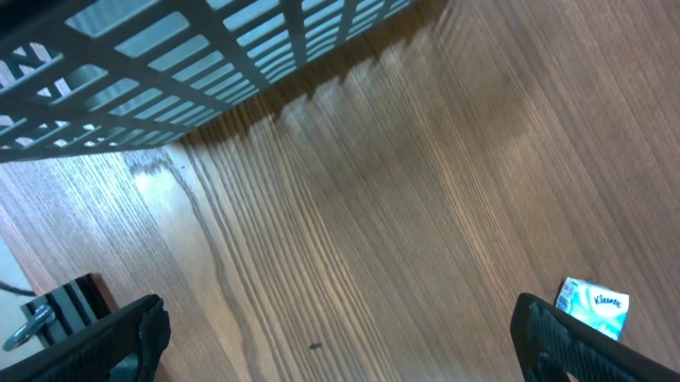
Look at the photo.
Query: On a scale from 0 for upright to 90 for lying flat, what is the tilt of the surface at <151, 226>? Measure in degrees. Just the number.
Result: 90
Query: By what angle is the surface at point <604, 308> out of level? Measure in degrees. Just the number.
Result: 2
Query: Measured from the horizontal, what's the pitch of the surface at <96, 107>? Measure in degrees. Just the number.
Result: 84
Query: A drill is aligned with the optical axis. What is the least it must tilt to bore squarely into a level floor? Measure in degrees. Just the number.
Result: 2
